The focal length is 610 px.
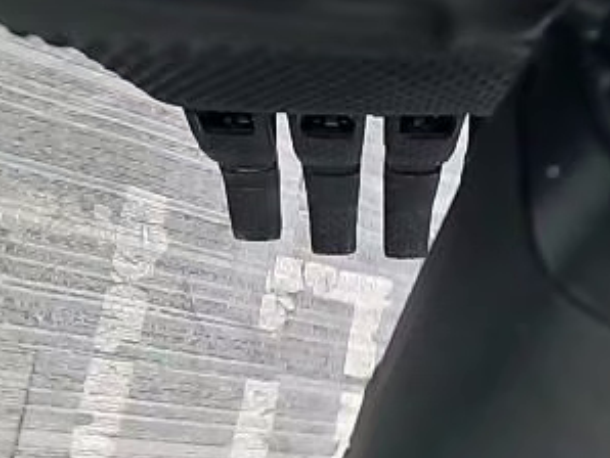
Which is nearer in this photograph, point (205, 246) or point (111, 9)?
point (111, 9)

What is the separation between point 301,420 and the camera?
692mm

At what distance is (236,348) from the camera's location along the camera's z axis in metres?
0.671

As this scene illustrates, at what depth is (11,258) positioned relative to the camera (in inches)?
23.07

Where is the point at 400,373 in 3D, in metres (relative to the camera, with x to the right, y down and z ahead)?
(0.011, 0.017, 0.068)

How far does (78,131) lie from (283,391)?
0.342m

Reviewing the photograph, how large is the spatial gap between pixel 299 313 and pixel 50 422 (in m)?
0.276

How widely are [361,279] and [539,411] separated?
2.321ft

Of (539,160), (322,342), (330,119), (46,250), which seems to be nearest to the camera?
(539,160)

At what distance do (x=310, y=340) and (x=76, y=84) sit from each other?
0.358 m

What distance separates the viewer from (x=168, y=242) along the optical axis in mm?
655

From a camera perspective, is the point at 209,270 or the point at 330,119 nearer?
the point at 330,119

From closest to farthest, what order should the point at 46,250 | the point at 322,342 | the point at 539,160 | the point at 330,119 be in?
the point at 539,160 → the point at 330,119 → the point at 46,250 → the point at 322,342

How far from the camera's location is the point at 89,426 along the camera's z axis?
591mm

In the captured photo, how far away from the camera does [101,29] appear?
0.060 metres

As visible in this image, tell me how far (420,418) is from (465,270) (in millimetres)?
18

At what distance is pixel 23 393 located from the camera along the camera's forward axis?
0.572 m

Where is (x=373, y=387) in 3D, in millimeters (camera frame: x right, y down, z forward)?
(9, 20, 75)

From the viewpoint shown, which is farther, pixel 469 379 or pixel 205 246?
pixel 205 246

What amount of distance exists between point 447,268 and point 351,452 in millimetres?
32

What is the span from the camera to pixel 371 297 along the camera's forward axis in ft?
2.504

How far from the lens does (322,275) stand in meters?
0.734

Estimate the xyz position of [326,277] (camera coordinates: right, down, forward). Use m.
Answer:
(0.027, 0.058, 0.737)
